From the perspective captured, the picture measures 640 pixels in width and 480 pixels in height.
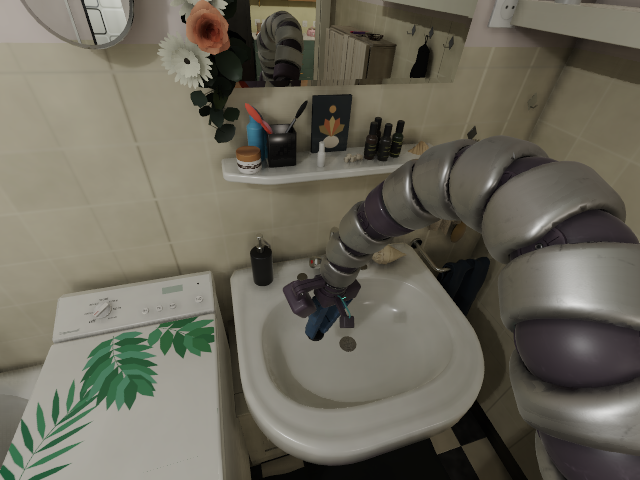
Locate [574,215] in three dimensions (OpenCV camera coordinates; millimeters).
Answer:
(195, -19, 241)

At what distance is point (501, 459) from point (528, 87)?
152.3 centimetres

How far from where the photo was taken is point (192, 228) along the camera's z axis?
91.0 cm

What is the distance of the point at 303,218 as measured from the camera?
1.00 metres

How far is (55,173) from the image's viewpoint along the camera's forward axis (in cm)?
71.6

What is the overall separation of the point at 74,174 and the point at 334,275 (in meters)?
0.65

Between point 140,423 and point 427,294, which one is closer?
point 140,423

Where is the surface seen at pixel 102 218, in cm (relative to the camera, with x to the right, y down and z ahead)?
(-56.3, -5.6, 81.5)

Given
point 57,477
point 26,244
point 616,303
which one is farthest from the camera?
point 26,244

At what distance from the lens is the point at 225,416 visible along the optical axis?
76.4 centimetres

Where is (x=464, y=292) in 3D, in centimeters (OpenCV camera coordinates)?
(56.2, 20.4, 122.6)

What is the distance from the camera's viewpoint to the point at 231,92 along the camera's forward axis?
669 millimetres

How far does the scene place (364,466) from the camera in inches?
53.60

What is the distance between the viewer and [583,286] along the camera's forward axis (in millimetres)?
211

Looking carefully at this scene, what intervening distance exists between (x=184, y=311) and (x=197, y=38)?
0.67m

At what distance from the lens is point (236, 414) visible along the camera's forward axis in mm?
957

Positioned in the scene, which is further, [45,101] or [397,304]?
[397,304]

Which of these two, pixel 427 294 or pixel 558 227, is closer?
pixel 558 227

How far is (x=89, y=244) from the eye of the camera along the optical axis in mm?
851

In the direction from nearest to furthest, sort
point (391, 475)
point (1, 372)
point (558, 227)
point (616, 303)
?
point (616, 303) < point (558, 227) < point (1, 372) < point (391, 475)

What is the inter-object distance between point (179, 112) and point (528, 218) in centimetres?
71.8

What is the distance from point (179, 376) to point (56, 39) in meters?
0.72

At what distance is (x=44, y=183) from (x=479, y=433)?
190.0 centimetres
